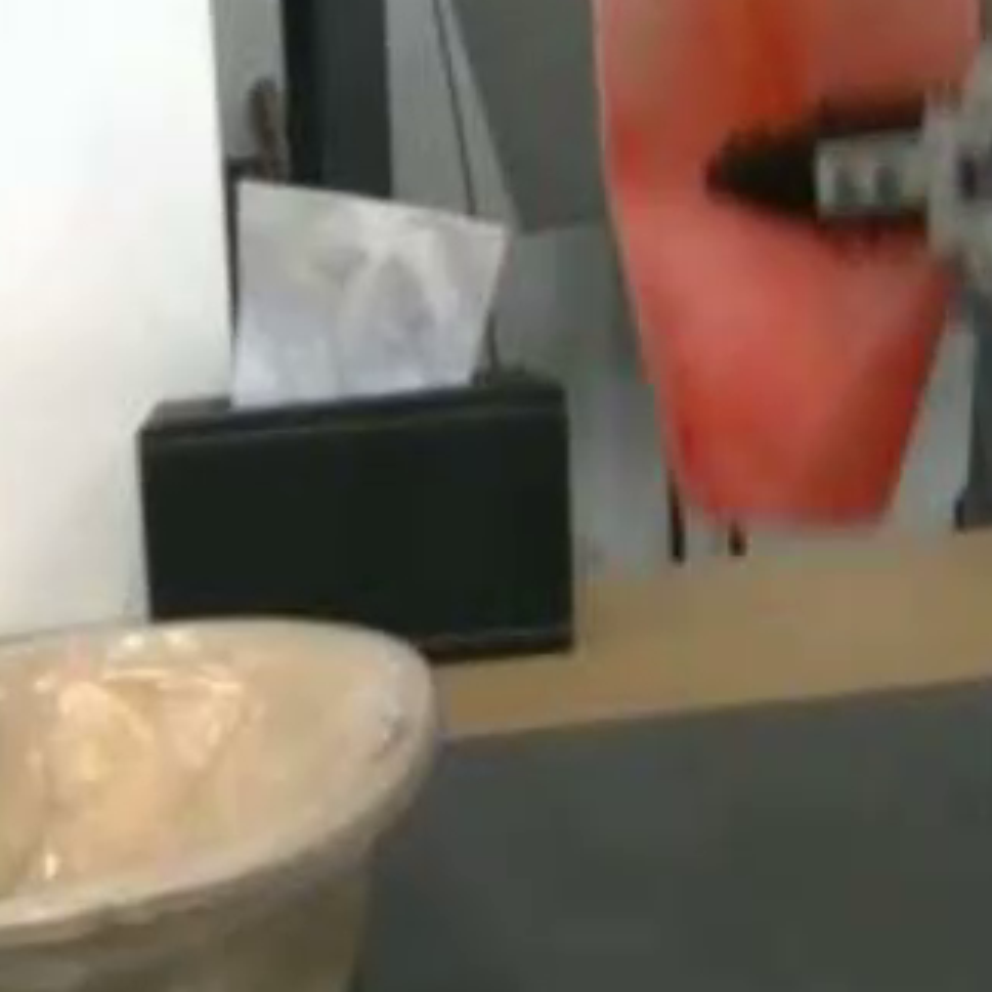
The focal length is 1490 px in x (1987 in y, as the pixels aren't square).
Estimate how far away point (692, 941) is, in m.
0.428
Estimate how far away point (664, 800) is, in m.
0.523
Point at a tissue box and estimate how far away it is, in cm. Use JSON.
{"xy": [406, 514], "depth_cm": 68.8}
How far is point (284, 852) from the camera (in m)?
0.278
